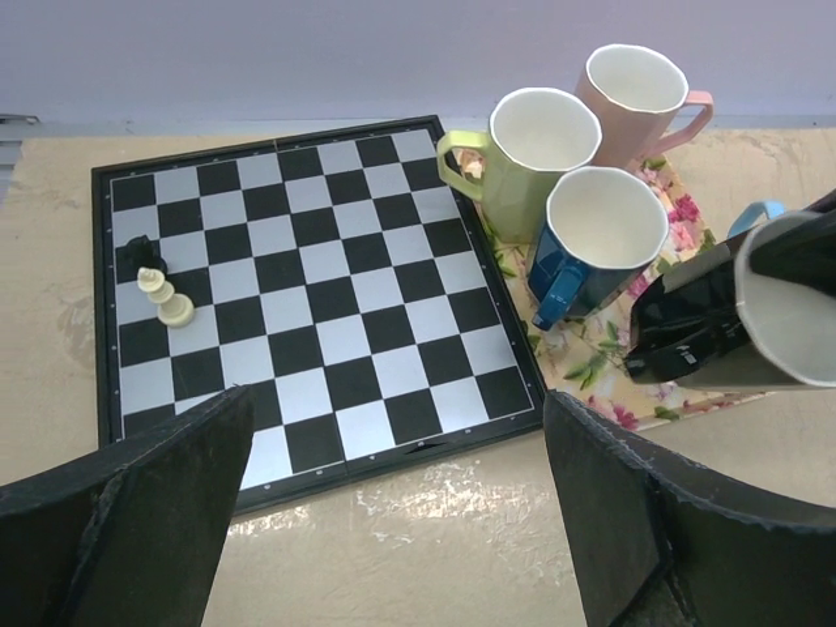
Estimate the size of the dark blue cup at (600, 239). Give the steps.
Real span ~ 11.1 cm
Edges: (577, 318), (621, 170)
Span in the image = sqrt((621 - 577)**2 + (318 - 170)**2) = 154 px
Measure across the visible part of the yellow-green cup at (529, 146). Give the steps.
Real span ~ 11.0 cm
Edges: (475, 200), (579, 99)
Span in the image = sqrt((579 - 475)**2 + (200 - 99)**2) = 145 px
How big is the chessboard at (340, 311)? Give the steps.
Real span ~ 31.3 cm
Edges: (97, 351), (503, 285)
Span in the image = sqrt((503 - 97)**2 + (351 - 285)**2) = 411 px
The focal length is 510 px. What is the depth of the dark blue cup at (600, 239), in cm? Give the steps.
Depth = focal length * real span / span in the image = 510 * 11.1 / 154 = 36.8 cm
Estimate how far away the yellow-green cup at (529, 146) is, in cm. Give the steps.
Depth = focal length * real span / span in the image = 510 * 11.0 / 145 = 38.7 cm
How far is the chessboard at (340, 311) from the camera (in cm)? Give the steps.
Depth = focal length * real span / span in the image = 510 * 31.3 / 411 = 38.8 cm
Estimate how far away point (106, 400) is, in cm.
35.4
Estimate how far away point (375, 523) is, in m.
0.35
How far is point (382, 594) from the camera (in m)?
0.34
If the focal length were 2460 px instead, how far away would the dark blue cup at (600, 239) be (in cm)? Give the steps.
Depth = focal length * real span / span in the image = 2460 * 11.1 / 154 = 177.3 cm
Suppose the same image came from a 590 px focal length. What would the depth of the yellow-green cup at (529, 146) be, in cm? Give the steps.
Depth = focal length * real span / span in the image = 590 * 11.0 / 145 = 44.8 cm
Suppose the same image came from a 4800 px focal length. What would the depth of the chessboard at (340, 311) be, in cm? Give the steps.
Depth = focal length * real span / span in the image = 4800 * 31.3 / 411 = 365.5 cm
